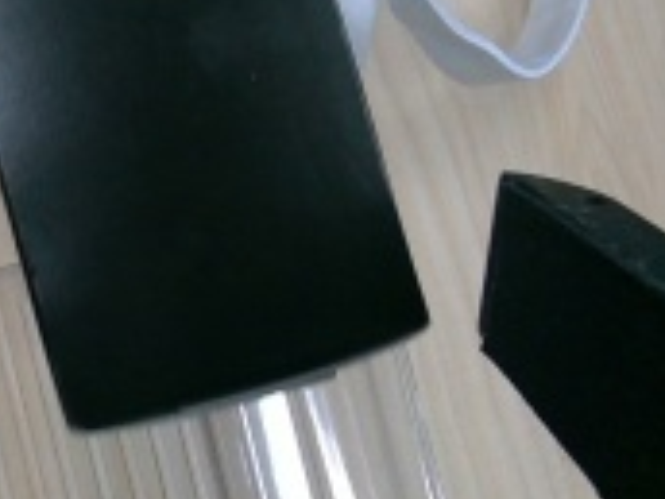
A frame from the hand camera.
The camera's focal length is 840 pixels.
| farther from camera (the spot at pixel x=400, y=261 vs the spot at pixel x=481, y=195) | the spot at pixel x=481, y=195 |
| camera proximity the spot at pixel x=469, y=1 vs the spot at pixel x=303, y=346 | the spot at pixel x=303, y=346 |
| line length the spot at pixel x=117, y=44 to the spot at pixel x=469, y=1 | 27.8 cm |
